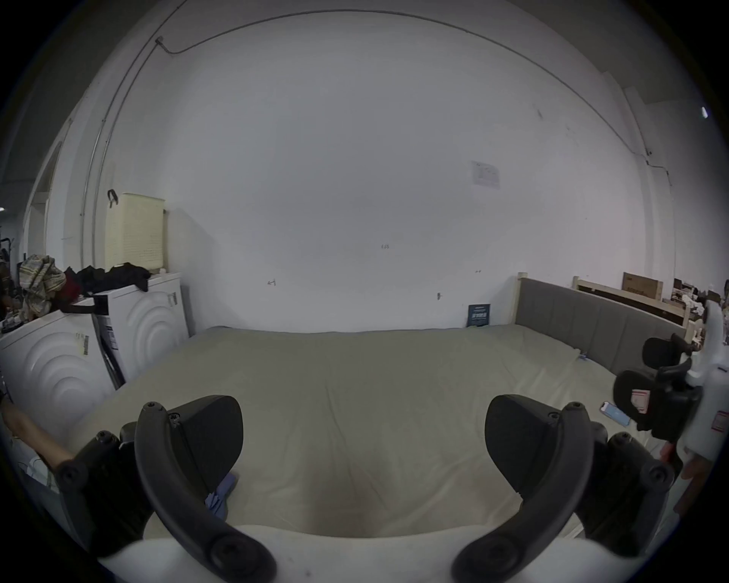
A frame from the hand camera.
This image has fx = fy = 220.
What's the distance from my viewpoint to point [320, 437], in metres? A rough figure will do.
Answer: 0.45 m
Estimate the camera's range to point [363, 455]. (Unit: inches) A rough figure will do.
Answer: 16 in
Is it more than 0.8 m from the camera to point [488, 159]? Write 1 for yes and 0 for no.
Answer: 1
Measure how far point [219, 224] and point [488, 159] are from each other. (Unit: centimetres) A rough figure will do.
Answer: 176 cm
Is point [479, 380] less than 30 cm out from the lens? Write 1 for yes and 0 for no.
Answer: 0
